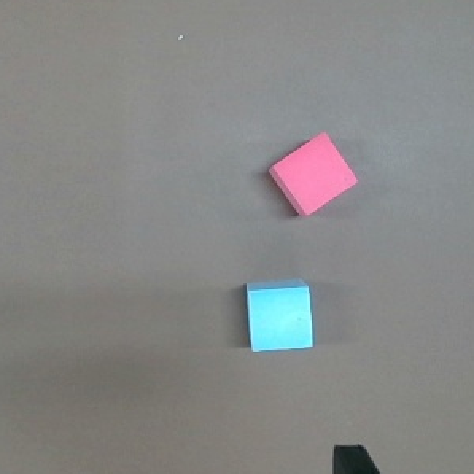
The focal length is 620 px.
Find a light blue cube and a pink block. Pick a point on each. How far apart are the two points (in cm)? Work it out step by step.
Light blue cube: at (279, 307), depth ≈ 59.8 cm
Pink block: at (310, 175), depth ≈ 59.1 cm
Gap in the image plane ≈ 13.1 cm
Depth gap = 59.8 - 59.1 = 0.7 cm
Straight-line distance = √(gap in the image plane² + depth gap²) = √(13.1² + 0.7²) = 13.1 cm
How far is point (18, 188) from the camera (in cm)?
66.4
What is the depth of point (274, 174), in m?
0.608
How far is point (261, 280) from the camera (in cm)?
65.5
